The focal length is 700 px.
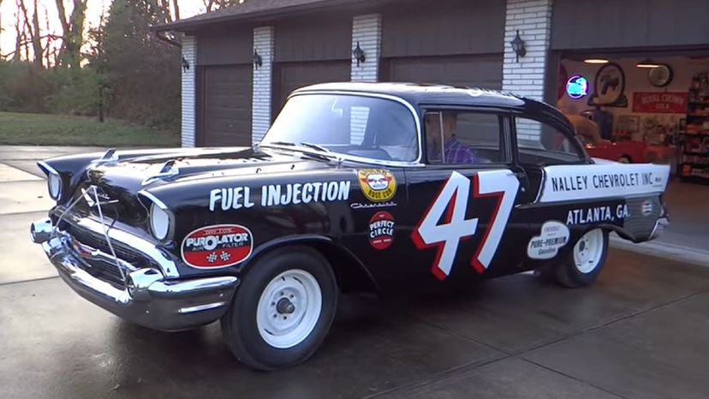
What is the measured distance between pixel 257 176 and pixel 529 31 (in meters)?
6.97

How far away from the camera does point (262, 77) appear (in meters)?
15.3

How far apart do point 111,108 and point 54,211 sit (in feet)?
91.7

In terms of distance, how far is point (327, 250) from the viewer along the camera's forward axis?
174 inches

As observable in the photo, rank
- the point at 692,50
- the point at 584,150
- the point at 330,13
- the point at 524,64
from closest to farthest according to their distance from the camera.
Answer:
the point at 584,150, the point at 692,50, the point at 524,64, the point at 330,13

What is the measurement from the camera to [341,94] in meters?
5.38

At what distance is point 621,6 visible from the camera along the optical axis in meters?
8.90

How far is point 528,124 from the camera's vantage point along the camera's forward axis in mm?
5684

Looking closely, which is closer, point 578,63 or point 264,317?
point 264,317

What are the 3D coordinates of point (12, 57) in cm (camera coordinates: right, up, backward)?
(-2305, 955, -4712)

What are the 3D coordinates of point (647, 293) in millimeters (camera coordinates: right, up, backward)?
(2665, -852, -6355)

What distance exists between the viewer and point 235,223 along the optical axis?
152 inches

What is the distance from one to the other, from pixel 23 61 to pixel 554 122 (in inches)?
1637

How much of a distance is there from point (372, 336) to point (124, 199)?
1934 millimetres

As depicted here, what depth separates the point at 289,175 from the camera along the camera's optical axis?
4168 millimetres

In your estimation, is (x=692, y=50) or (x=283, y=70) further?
(x=283, y=70)

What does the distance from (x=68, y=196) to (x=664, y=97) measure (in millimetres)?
15315

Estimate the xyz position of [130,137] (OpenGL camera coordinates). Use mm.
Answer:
(-7958, 2206, -24859)

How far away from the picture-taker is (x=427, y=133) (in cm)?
495

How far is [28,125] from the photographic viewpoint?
2703 cm

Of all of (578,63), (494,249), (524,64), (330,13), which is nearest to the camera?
(494,249)

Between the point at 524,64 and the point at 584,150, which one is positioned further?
the point at 524,64

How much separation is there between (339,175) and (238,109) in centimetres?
1259
